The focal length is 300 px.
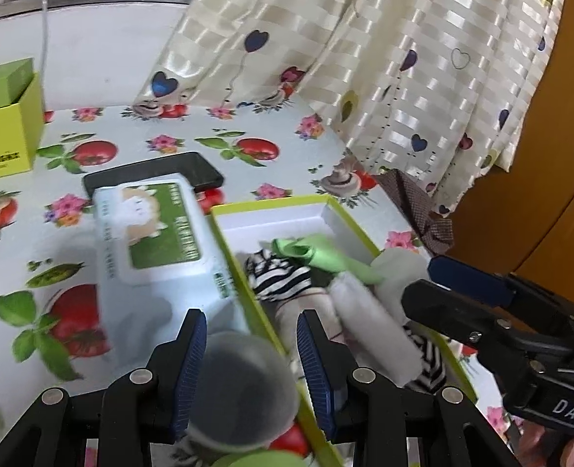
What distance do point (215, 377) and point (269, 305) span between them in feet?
0.309

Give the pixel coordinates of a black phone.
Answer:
(157,170)

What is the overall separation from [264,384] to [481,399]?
0.880 feet

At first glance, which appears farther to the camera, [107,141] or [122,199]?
[107,141]

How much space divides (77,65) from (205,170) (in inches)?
12.07

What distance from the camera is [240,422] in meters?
0.137

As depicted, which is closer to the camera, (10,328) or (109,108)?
(10,328)

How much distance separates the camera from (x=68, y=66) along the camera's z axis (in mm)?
342

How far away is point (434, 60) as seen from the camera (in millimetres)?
577

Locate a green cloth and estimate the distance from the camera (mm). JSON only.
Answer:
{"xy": [320, 251], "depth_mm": 233}

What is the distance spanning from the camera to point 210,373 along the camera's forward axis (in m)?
0.151

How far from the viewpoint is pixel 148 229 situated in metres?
0.192

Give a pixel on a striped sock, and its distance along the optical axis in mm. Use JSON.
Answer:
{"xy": [281, 278], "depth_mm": 221}

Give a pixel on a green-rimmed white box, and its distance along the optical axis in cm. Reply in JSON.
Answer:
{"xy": [330, 211], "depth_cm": 35.9}

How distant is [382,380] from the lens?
0.251ft

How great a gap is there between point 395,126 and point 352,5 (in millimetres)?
372

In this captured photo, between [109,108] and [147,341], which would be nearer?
[147,341]

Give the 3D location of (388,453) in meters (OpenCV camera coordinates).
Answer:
(0.024, 0.047, 0.050)

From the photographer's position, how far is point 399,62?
49.4cm

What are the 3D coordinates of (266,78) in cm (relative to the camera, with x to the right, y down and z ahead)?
(-3.1, -28.1, 50.0)

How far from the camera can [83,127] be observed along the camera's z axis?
0.373m
